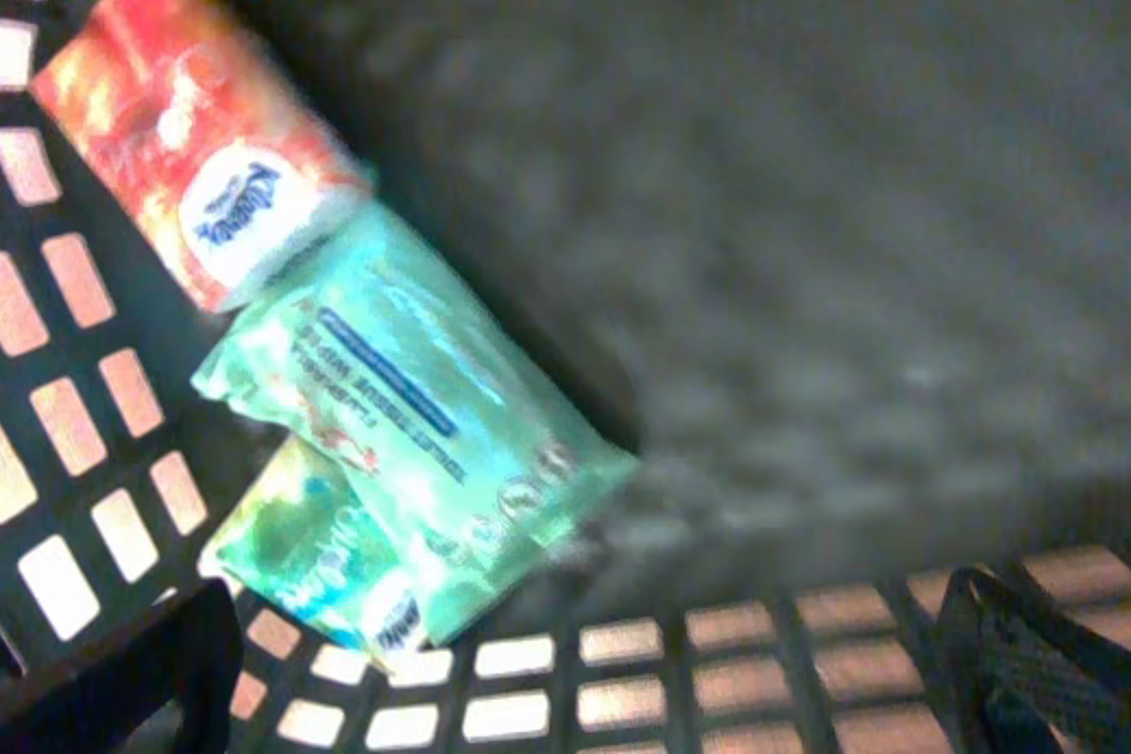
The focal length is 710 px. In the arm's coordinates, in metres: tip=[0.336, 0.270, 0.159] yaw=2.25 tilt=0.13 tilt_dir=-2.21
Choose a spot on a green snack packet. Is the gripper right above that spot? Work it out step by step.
Green snack packet: at (367, 358)
Spot straight below the gripper: (607, 335)
Offset right in the picture ≈ -0.067 m
Offset up in the picture ≈ -0.001 m
Picture right, in the arm's axes = (cos(yaw), sin(yaw)) = (cos(2.25), sin(2.25)) = (-0.628, 0.778)
Picture up, in the arm's axes = (-sin(yaw), cos(yaw)) = (-0.778, -0.628)
Move = offset right * picture right + offset up * picture up = -0.067 * (-0.628, 0.778) + (-0.001) * (-0.778, -0.628) = (0.043, -0.051) m
Goal = tip + move = (0.336, 0.270) + (0.043, -0.051) = (0.379, 0.219) m
Length of the move = sqrt(0.043^2 + (-0.051)^2) = 0.067 m
Lined up (within 0.02 m)? 0.067 >= 0.02, so no
